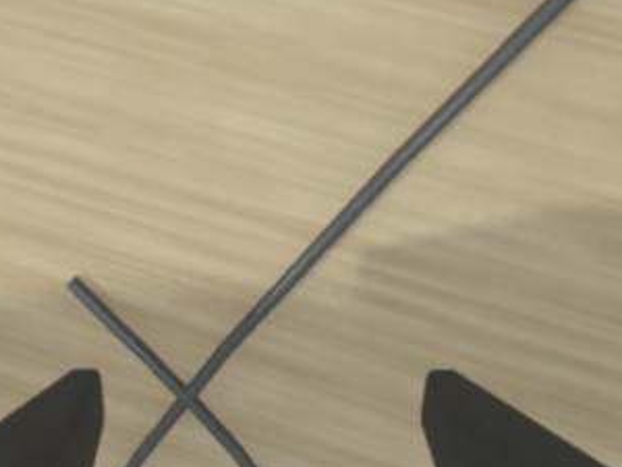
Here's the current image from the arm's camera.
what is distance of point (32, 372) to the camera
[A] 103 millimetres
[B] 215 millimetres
B
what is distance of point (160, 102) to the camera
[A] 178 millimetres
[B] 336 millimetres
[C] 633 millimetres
A
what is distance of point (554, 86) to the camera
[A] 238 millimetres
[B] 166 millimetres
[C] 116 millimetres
B
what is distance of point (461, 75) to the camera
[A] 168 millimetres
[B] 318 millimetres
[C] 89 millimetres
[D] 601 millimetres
A
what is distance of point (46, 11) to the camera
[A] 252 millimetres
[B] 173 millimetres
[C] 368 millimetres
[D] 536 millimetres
B
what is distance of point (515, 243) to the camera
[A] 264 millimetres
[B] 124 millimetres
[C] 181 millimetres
C
